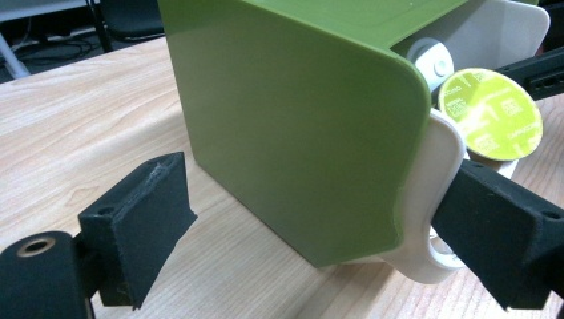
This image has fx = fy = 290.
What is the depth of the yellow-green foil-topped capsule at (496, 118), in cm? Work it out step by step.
Physical span: about 5.1 cm
Opposite edges: (462, 71), (523, 156)
Apparent span = sqrt((523 - 462)^2 + (156 - 71)^2) = 105 px
Depth = focal length * physical span / apparent span = 290 * 5.1 / 105 = 14.1 cm
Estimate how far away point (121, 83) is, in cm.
29.4
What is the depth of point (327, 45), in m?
0.09
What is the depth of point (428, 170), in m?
0.08
